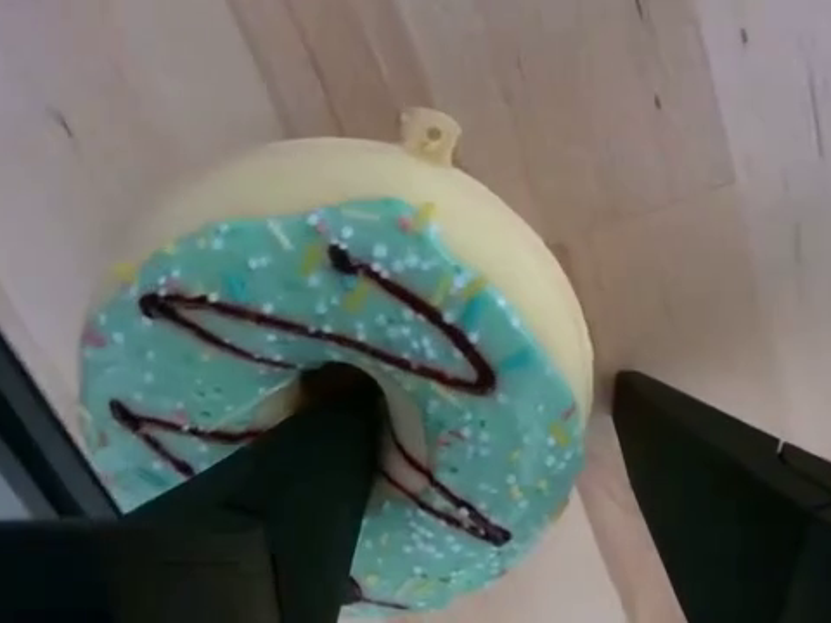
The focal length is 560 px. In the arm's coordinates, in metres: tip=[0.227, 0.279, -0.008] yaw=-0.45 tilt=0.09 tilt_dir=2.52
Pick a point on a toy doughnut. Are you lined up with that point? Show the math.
Toy doughnut: pixel (504, 416)
Going straight down, the gripper lands at: (513, 401)
Gap right in the picture ≈ -0.002 m
Gap up in the picture ≈ 0.015 m, ignoring height (the point only appears below the landing spot because of the viewpoint)
Picture right, in the arm's axes = (cos(yaw), sin(yaw)) = (cos(-0.45), sin(-0.45)) = (0.900, -0.435)
Picture up, in the arm's axes = (-sin(yaw), cos(yaw)) = (0.435, 0.900)
Move = gap right × picture right + gap up × picture up = -0.002 × (0.900, -0.435) + 0.015 × (0.435, 0.900) = (0.005, 0.014) m
New position = tip + move = (0.227, 0.279) + (0.005, 0.014) = (0.232, 0.293) m
Distance to move = √(0.005² + 0.014²) = 0.015 m
Lined up (within 0.02 m)? 0.015 < 0.02, so yes
